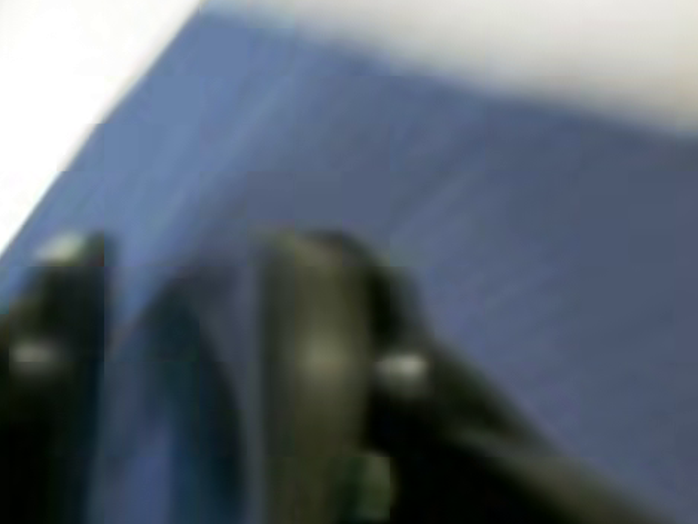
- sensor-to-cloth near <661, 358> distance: 186 millimetres
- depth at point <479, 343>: 181 millimetres
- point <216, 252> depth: 175 millimetres
